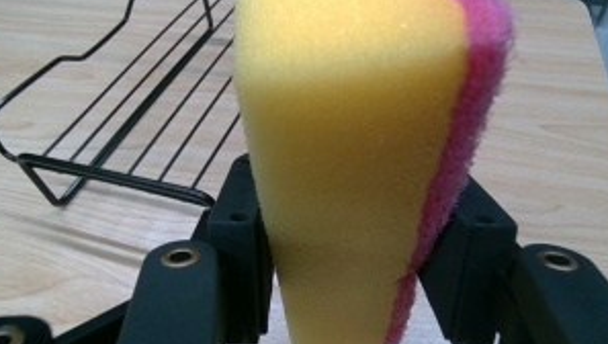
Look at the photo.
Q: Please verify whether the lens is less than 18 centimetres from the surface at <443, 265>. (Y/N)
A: Y.
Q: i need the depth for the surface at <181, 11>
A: 40.0 centimetres.
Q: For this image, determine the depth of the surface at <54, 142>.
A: 28.0 centimetres.
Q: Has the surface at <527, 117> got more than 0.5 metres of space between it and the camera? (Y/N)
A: N.
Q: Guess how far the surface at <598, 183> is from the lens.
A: 23.5 centimetres.
